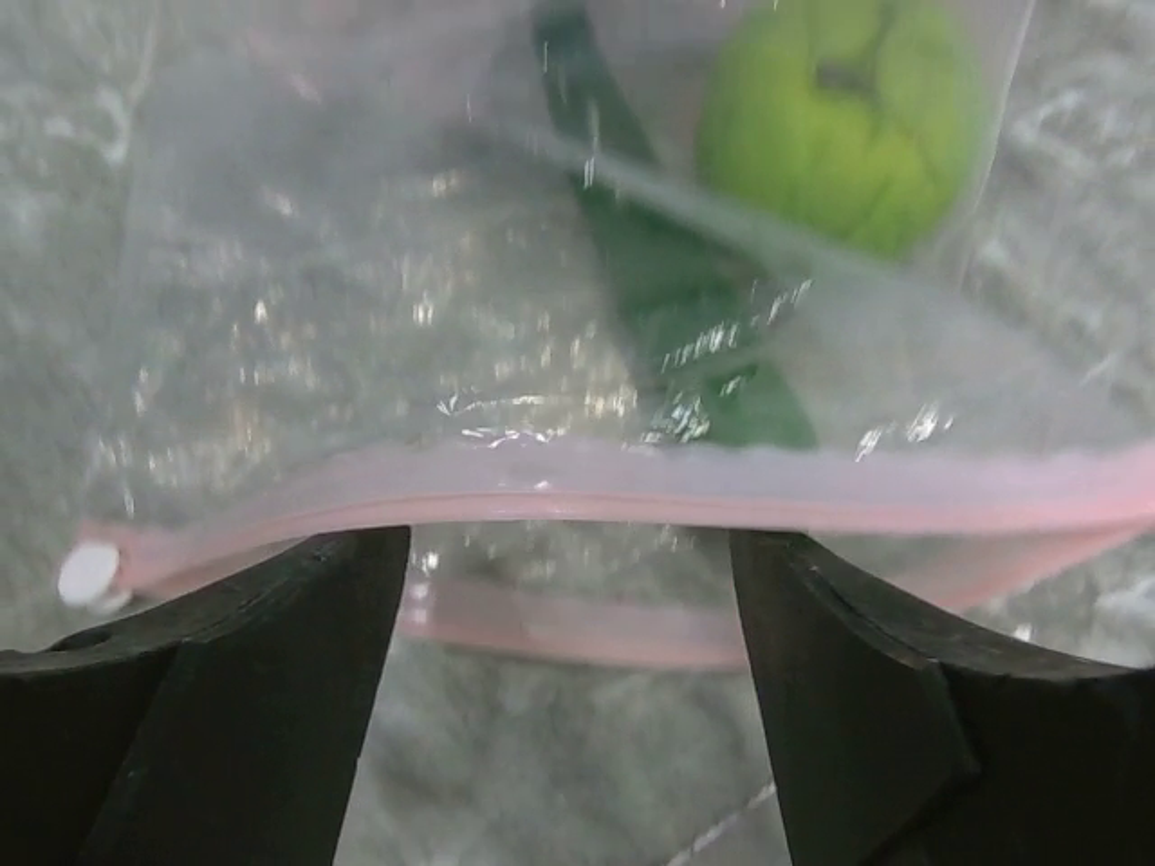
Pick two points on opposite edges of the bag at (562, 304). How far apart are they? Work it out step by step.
Physical size ≈ 26.8 cm
Endpoints: (110, 305), (1045, 303)
Size in pixels = sqrt((1045 - 110)^2 + (305 - 303)^2) = 935 px
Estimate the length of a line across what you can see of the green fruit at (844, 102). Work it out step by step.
Physical size ≈ 6.2 cm
Endpoints: (720, 53), (976, 154)
Size in pixels = sqrt((976 - 720)^2 + (154 - 53)^2) = 275 px
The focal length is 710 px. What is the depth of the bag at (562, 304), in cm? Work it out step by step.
Distance from the camera = focal length * physical size / size in pixels = 710 * 26.8 / 935 = 20.4 cm
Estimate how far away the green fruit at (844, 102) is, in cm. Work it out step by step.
Distance from the camera = focal length * physical size / size in pixels = 710 * 6.2 / 275 = 16.0 cm
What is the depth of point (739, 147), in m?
0.16
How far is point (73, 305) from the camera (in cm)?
19.2
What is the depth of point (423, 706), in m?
0.17
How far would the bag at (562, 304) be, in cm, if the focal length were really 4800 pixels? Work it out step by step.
Distance from the camera = focal length * physical size / size in pixels = 4800 * 26.8 / 935 = 137.6 cm
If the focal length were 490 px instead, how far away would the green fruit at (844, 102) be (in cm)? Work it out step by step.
Distance from the camera = focal length * physical size / size in pixels = 490 * 6.2 / 275 = 11.0 cm
